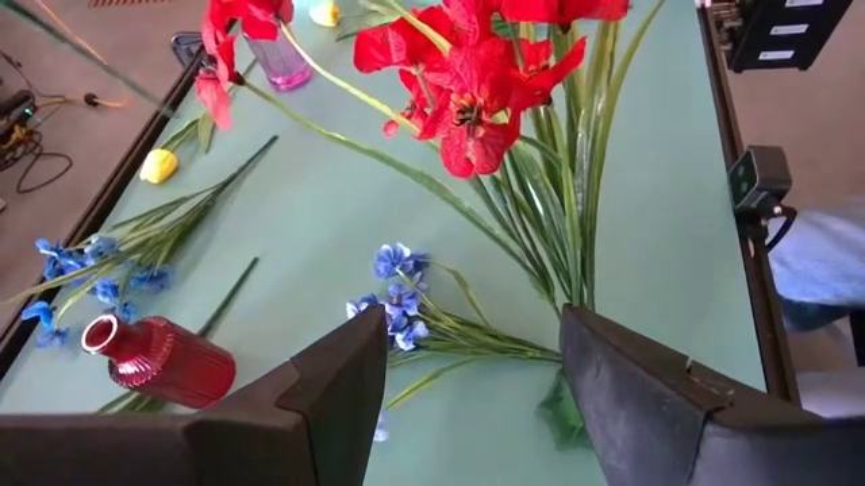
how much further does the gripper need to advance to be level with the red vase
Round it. 8 inches
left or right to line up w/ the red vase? Left
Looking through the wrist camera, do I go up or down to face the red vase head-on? Down
